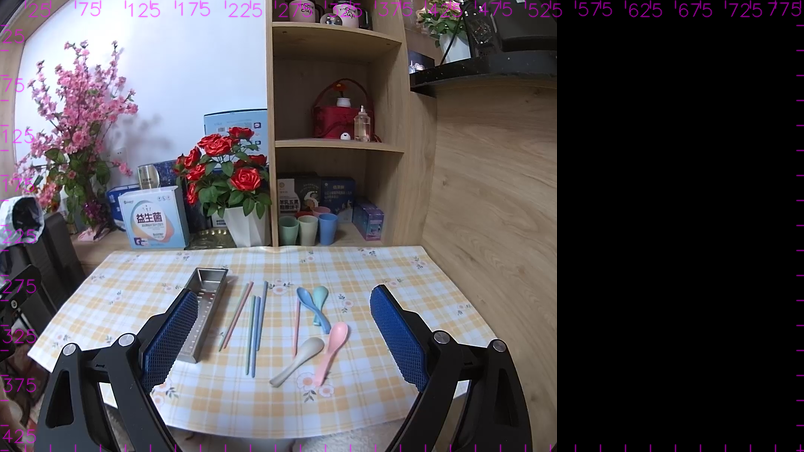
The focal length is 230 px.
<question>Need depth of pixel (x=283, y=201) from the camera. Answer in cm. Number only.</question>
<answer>90.0</answer>
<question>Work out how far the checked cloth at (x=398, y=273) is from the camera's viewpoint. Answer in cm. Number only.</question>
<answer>60.5</answer>
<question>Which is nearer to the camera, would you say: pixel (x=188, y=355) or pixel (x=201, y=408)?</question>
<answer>pixel (x=201, y=408)</answer>
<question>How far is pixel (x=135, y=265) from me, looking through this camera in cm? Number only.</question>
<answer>67.9</answer>
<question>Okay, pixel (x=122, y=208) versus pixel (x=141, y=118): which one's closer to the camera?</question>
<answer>pixel (x=122, y=208)</answer>
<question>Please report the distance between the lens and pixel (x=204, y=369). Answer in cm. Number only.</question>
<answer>35.4</answer>
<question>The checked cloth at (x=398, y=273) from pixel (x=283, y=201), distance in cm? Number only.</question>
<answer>50.4</answer>
